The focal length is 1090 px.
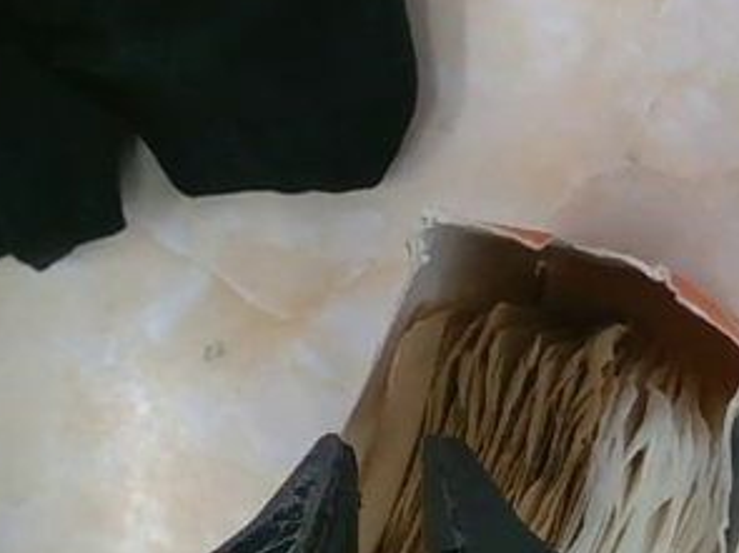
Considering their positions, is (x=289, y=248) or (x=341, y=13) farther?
(x=289, y=248)

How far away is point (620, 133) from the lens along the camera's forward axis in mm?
274

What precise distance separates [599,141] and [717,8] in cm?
4.3

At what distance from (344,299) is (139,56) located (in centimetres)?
8.2

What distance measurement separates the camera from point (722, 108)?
26.6 centimetres

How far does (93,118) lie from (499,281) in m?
0.156

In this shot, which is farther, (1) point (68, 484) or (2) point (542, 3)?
(1) point (68, 484)

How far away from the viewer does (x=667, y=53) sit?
27.0 cm

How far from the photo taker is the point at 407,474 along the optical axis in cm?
15.9

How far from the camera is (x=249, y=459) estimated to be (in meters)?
0.302

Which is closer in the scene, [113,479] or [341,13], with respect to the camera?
[341,13]

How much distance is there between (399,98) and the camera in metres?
0.273

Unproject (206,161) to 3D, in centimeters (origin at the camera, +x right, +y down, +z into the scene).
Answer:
(-4.2, -3.0, 28.9)

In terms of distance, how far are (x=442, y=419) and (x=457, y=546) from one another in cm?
5.8

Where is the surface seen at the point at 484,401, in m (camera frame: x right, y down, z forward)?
(0.017, 0.018, 0.157)

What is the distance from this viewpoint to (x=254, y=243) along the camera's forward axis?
0.302 metres

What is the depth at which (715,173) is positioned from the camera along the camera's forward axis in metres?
0.267

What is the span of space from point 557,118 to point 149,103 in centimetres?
10.4

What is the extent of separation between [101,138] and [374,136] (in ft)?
0.229

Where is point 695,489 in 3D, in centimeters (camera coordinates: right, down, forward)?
(4.7, 3.1, 15.2)

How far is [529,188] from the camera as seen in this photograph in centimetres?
28.0
